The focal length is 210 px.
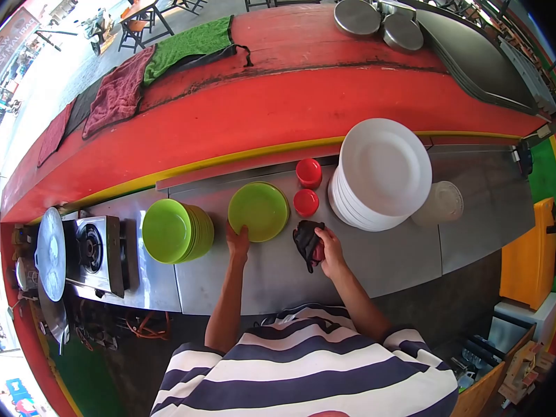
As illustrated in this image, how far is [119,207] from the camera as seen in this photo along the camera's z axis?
78.3 centimetres

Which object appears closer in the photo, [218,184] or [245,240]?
[245,240]

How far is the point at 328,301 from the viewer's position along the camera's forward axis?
0.675 metres

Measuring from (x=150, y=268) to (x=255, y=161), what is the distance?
58.3cm

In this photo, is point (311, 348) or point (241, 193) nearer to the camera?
point (311, 348)

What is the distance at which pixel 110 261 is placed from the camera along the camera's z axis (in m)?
0.661

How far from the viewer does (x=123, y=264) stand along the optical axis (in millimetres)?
724

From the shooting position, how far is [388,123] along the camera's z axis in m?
0.419

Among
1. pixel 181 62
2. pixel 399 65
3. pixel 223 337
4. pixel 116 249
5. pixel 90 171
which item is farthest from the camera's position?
pixel 116 249

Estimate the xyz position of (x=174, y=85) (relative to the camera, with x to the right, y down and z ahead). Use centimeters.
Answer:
(-20.1, -24.6, 33.5)

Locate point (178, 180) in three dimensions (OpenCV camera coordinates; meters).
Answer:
(-0.345, -0.099, 0.678)

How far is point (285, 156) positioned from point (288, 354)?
56.6cm

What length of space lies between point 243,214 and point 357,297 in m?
0.396

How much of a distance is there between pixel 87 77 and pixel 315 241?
5740mm

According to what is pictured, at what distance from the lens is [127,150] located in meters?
0.447

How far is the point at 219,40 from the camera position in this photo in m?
0.350

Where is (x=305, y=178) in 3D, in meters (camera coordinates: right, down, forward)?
(0.079, -0.085, 0.593)

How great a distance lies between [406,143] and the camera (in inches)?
16.11

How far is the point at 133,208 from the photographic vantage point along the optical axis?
78.9 cm

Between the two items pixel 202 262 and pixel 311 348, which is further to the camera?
pixel 202 262

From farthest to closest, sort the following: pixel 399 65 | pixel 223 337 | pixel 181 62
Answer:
pixel 223 337, pixel 181 62, pixel 399 65

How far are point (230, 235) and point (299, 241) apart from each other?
7.65 inches

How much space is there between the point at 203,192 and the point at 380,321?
2.283 ft
